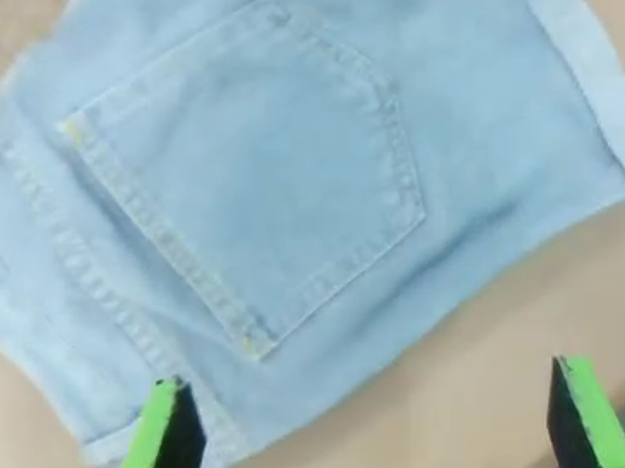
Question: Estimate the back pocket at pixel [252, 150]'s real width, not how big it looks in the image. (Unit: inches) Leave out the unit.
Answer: 4.7

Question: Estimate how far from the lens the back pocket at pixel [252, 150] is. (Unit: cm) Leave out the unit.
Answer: 25.3

